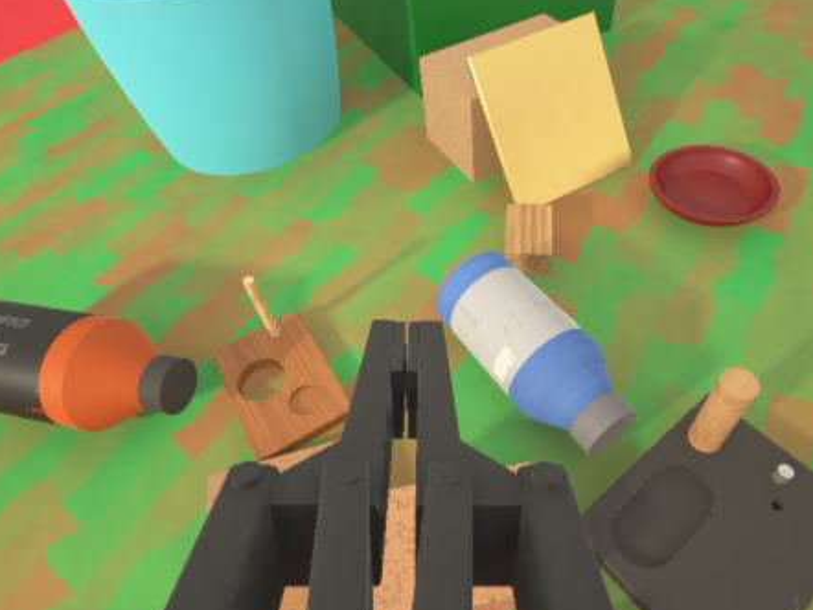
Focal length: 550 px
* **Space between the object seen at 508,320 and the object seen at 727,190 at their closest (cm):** 12.5
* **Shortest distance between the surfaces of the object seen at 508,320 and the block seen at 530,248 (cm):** 1.8
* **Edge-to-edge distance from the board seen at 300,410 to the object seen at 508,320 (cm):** 6.9
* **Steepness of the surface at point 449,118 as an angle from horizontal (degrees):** 90
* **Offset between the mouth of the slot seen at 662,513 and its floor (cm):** 0.4
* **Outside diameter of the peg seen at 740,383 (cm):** 1.5
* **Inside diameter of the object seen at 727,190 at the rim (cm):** 7.4
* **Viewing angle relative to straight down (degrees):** 39
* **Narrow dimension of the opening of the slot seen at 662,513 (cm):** 2.8
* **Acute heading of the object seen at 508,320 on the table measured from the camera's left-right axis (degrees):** 59
